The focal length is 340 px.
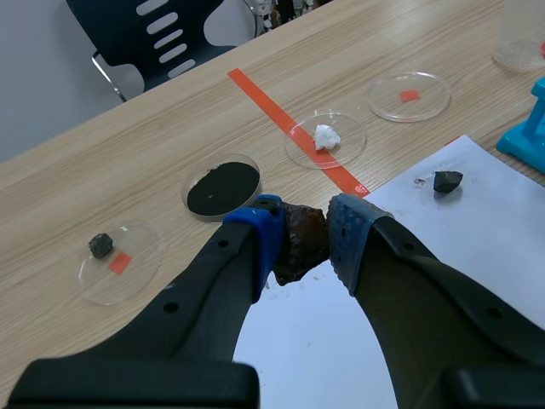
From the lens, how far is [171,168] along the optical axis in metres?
0.411

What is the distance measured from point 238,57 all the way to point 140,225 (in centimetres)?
33.2

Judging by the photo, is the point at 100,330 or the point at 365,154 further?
the point at 365,154

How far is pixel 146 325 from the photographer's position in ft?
0.238

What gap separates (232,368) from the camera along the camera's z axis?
53 millimetres

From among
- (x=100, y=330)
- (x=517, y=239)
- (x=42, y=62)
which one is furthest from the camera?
(x=42, y=62)

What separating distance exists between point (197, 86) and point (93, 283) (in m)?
0.328

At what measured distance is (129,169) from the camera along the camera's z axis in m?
0.428

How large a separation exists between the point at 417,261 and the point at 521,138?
0.295 metres

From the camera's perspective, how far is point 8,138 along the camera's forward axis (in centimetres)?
109.5

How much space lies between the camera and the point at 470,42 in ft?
1.435

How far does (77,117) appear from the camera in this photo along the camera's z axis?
1.186 meters

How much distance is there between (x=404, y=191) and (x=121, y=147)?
371 mm

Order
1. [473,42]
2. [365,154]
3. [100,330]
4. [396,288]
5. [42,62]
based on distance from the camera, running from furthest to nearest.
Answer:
1. [42,62]
2. [473,42]
3. [365,154]
4. [100,330]
5. [396,288]

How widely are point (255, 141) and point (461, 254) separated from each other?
0.254 m

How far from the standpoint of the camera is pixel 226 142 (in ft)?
1.374

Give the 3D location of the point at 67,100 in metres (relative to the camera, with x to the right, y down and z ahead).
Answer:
(-0.714, -0.378, 1.139)

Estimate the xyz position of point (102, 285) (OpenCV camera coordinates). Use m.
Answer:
(-0.170, 0.074, 0.327)

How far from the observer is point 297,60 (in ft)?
1.636

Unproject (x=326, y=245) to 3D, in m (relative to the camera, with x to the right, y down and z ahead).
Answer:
(0.022, 0.015, 0.146)

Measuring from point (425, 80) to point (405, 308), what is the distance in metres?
0.395

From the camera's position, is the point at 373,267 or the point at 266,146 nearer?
the point at 373,267

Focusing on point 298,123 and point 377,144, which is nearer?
point 377,144
